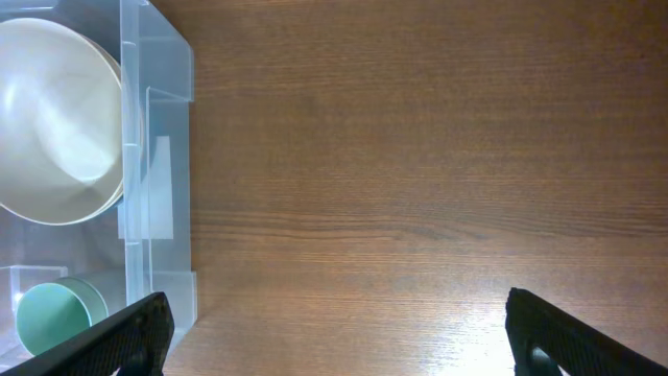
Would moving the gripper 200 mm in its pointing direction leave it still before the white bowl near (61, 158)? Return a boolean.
true
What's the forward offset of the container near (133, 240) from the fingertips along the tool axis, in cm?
16.0
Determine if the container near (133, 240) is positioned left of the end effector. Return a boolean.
true
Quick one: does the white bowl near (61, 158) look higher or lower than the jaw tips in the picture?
higher
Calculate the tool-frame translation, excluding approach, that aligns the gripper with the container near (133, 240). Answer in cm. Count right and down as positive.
[-16.3, 8.3]
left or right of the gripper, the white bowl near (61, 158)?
left
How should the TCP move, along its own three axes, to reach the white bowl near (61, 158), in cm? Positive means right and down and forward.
[-31.8, 6.1, 29.6]
